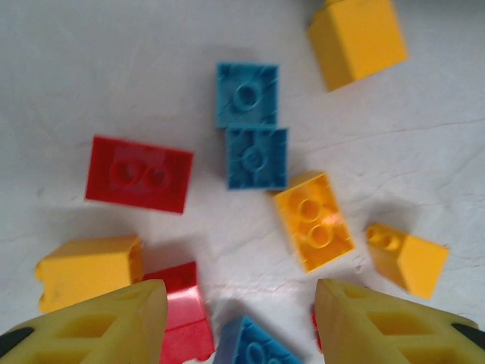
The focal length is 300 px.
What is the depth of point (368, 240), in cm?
18.4
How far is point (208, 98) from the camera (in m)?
0.17
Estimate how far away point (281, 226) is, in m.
0.18
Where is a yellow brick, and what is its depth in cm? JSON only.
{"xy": [356, 38], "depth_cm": 14.5}
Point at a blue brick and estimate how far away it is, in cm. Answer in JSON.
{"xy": [246, 98], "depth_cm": 15.4}
